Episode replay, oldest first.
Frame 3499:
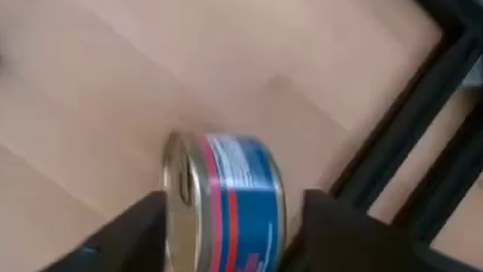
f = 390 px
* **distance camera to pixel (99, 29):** 23.0 cm
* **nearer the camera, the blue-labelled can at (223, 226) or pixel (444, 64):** the blue-labelled can at (223, 226)
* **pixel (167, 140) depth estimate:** 24.8 cm
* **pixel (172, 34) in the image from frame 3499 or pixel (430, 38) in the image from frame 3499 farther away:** pixel (430, 38) in the image from frame 3499
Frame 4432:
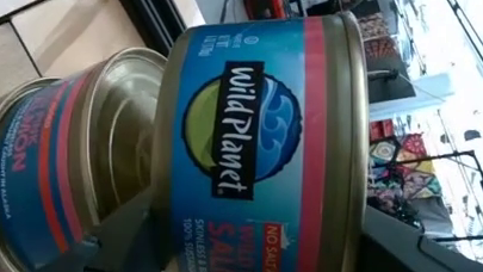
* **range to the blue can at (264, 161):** 8.1 cm
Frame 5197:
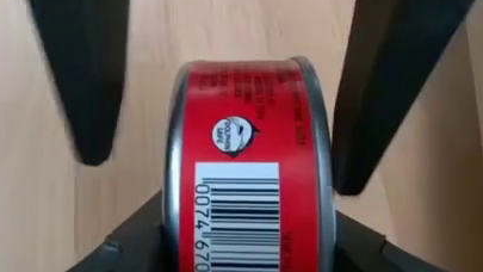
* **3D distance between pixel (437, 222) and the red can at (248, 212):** 15.8 cm
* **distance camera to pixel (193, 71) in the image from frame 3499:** 25.1 cm
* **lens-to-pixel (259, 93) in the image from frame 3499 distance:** 26.7 cm
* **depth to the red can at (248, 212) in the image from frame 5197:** 7.4 cm
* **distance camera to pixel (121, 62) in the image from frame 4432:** 12.4 cm
